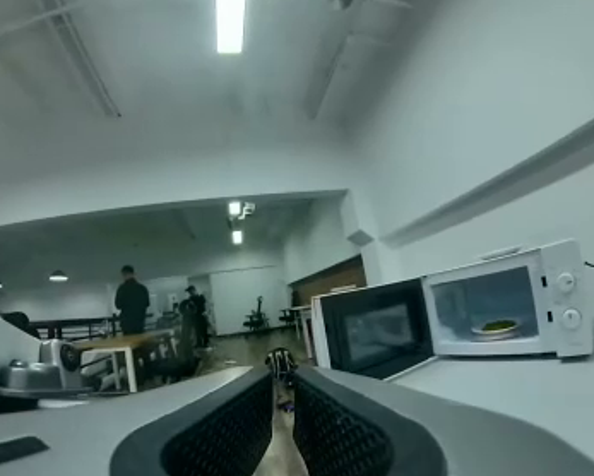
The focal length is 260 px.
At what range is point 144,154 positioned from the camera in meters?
2.516

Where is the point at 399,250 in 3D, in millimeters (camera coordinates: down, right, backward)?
(136, 1091, -2665)

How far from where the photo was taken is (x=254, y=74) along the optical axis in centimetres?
244.1

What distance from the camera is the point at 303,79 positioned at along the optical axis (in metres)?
2.630

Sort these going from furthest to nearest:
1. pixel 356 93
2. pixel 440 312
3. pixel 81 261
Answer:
pixel 81 261, pixel 356 93, pixel 440 312

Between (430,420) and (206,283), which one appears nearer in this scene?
(430,420)

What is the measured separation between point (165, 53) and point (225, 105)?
3.123ft

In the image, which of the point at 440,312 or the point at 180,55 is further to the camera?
the point at 180,55

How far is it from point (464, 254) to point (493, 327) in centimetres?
147.0

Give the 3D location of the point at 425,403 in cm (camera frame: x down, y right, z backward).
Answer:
(5.1, 4.1, -6.9)

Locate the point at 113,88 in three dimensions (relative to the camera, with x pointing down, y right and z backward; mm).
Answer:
(-1609, -1926, -2148)

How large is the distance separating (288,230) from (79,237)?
389.0cm

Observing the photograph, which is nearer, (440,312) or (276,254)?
(440,312)

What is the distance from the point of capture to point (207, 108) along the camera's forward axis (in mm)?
2796

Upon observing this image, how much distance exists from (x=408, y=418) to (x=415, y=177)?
238.8cm

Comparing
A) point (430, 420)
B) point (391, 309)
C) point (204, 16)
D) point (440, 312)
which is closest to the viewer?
point (430, 420)

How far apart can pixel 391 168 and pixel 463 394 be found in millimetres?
2346

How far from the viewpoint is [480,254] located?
170.4cm

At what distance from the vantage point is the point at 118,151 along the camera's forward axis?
2452mm

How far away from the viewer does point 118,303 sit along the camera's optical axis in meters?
2.936

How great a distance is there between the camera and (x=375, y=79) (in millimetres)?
2382

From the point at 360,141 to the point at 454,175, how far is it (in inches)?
55.69

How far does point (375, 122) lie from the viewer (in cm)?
255.5
